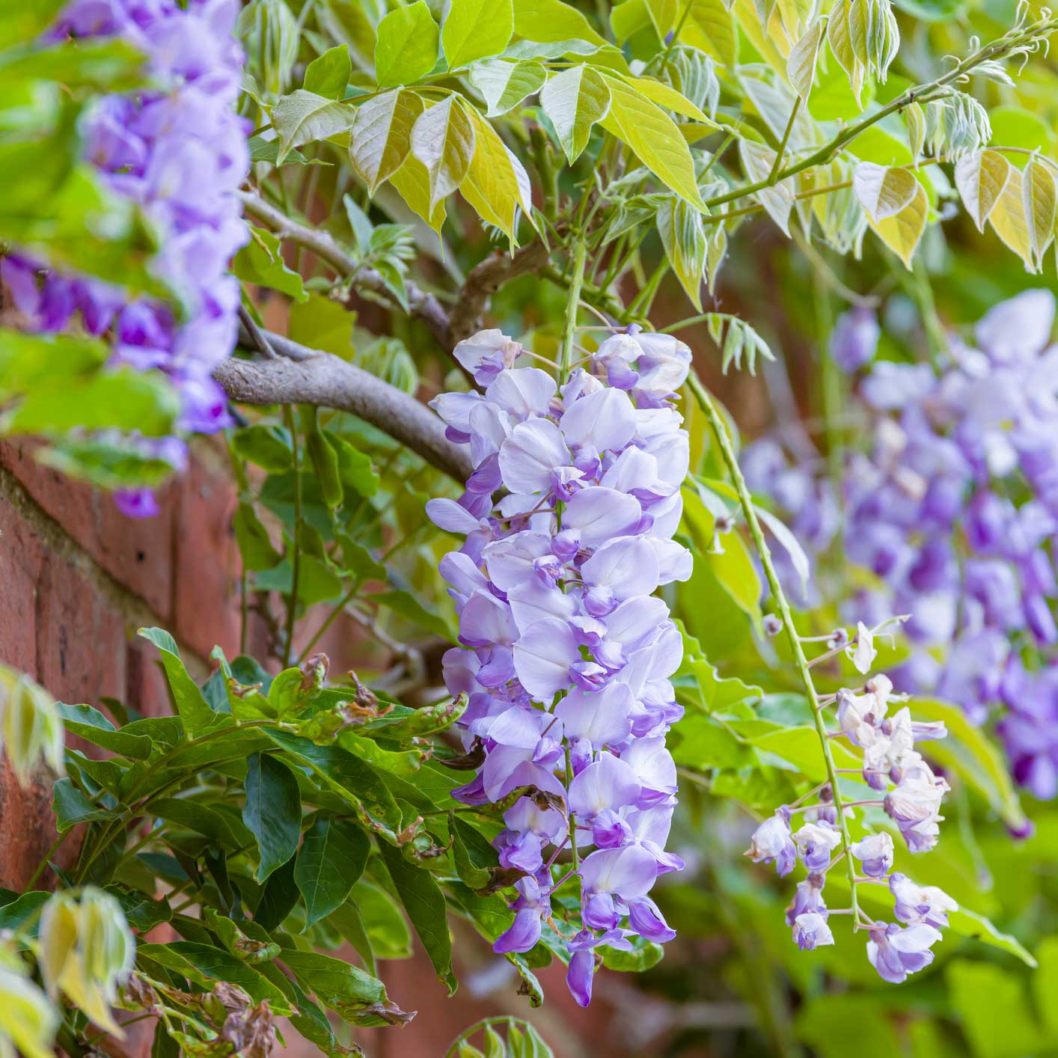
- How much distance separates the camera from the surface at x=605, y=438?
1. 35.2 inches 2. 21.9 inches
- 2.
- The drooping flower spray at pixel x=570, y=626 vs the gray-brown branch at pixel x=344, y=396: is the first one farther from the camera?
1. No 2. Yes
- 1.
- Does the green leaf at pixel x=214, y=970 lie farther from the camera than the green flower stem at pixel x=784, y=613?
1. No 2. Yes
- 1.
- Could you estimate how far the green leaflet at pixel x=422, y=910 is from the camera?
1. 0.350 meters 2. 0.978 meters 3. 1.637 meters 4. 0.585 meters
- 4.
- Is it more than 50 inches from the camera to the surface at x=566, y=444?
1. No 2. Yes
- 1.
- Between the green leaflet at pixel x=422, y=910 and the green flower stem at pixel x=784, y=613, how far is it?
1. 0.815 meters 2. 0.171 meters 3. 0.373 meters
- 2.
